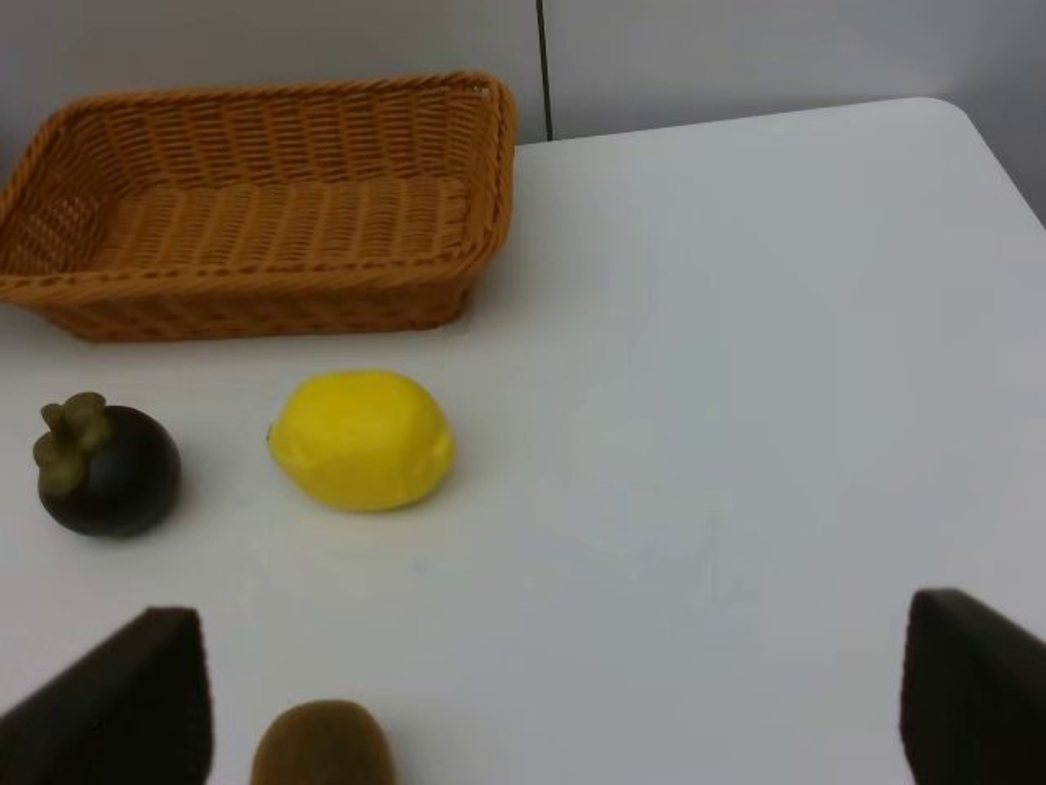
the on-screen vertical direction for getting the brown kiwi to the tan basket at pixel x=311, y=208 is up
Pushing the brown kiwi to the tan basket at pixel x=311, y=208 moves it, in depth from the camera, farther
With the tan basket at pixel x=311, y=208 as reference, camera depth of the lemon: closer.
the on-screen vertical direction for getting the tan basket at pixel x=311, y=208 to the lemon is down
